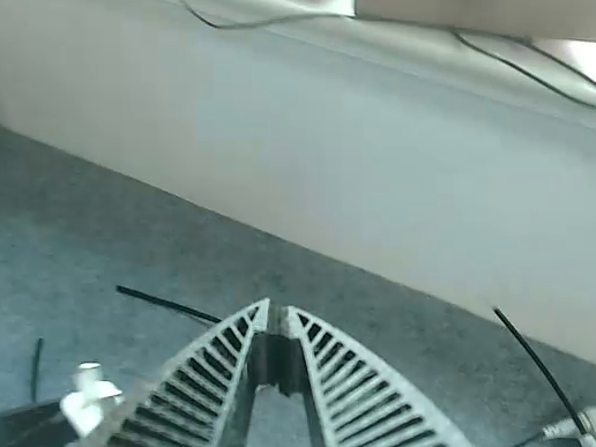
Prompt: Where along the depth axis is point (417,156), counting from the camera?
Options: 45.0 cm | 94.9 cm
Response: 45.0 cm

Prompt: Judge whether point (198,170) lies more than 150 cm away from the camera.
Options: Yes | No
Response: No

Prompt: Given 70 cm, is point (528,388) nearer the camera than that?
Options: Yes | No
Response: Yes

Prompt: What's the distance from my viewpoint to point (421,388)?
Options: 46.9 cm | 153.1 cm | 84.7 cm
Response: 46.9 cm

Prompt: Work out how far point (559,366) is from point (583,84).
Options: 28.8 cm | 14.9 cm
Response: 28.8 cm

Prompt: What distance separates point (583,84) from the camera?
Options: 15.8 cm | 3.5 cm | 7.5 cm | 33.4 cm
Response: 33.4 cm

